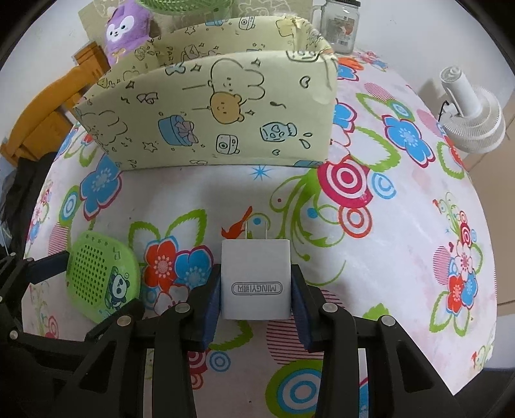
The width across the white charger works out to 3.8 cm.
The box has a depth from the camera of 11.3 cm.
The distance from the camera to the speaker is 11.6 cm.
